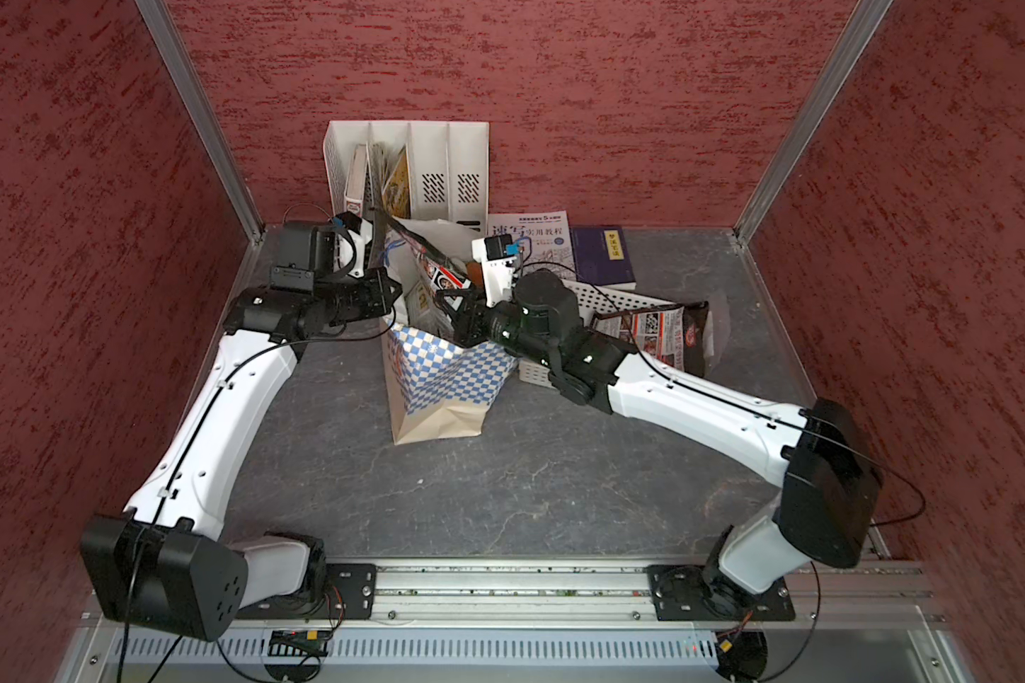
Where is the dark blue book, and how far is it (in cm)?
(601, 255), 120.6 cm
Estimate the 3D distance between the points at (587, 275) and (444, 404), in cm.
46.9
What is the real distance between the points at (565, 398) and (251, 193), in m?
0.93
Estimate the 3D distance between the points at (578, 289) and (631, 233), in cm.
28.3
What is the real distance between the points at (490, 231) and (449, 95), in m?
0.34
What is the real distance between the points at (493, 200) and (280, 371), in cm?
78.2
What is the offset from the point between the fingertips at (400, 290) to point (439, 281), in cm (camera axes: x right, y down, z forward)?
6.3, -1.4, -3.8
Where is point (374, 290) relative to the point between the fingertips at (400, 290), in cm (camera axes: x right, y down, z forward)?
-1.8, -0.3, -10.5
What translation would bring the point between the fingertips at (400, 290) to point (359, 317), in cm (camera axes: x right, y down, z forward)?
-4.0, 3.3, -9.5
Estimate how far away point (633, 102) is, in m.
1.01
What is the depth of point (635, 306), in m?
1.03
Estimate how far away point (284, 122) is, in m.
1.05
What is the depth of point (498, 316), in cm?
66.2
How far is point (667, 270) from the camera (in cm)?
116.5
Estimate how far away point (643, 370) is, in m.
0.56
